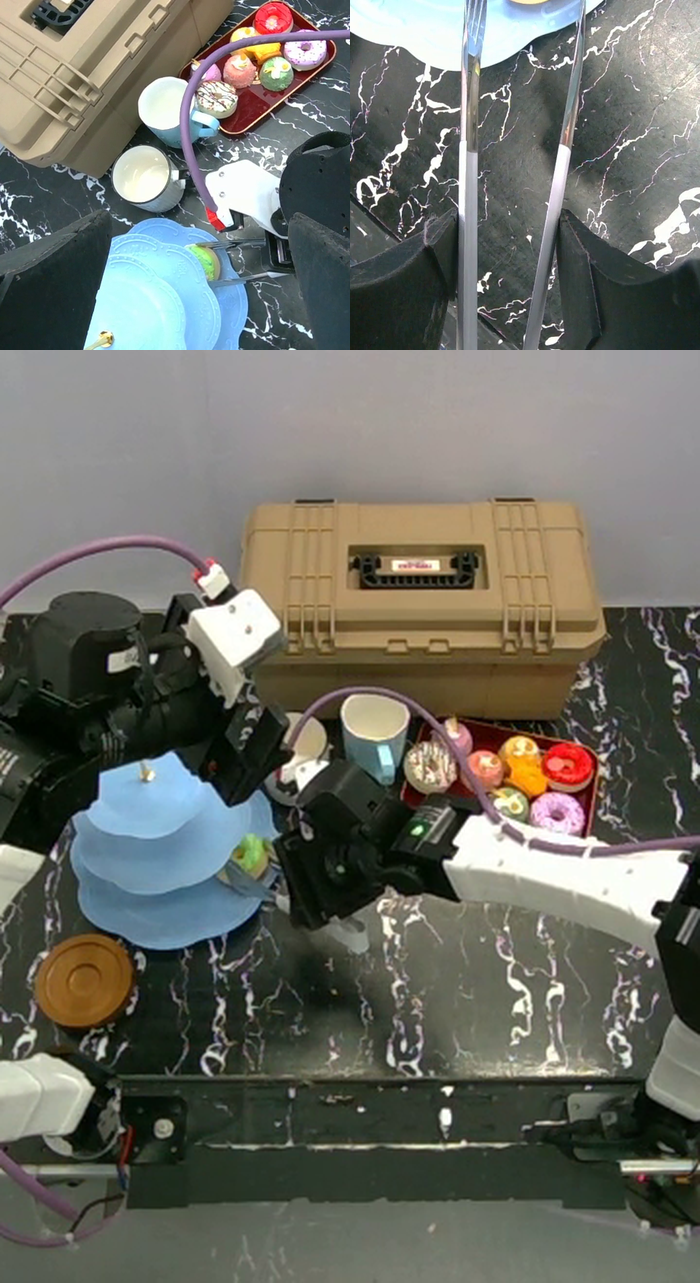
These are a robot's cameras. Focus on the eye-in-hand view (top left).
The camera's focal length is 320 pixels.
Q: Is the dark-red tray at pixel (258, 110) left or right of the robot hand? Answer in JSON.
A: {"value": "right"}
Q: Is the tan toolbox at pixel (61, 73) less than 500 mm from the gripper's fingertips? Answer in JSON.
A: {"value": true}
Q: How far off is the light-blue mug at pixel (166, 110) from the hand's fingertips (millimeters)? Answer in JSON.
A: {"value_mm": 322}
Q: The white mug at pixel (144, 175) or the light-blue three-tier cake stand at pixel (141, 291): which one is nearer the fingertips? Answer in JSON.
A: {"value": "light-blue three-tier cake stand"}
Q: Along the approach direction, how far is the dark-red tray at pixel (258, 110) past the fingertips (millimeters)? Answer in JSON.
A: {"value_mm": 345}
